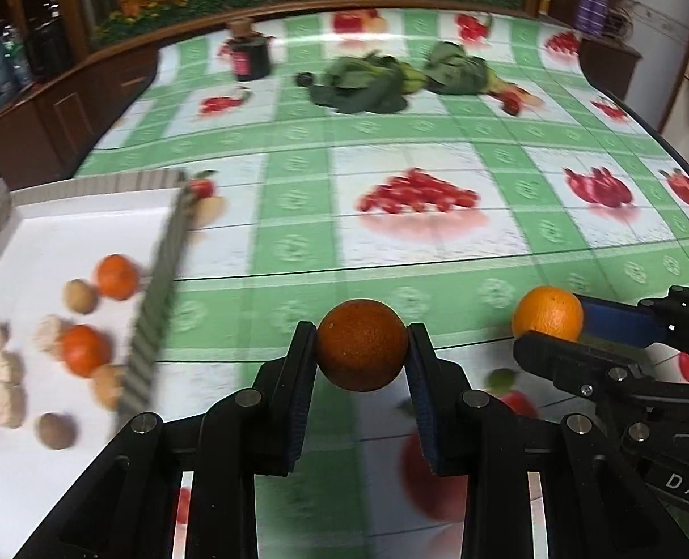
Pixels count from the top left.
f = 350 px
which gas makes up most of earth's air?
nitrogen
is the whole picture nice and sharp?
no, it's fairly soft, and the stuff in the box on the left looks blurry.
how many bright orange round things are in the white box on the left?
two of them
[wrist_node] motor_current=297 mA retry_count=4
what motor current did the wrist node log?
it logged a motor current of 297 mA.
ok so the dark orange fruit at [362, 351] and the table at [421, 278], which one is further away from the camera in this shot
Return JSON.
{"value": "table"}
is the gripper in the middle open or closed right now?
it's closed around a round orange-brown thing.
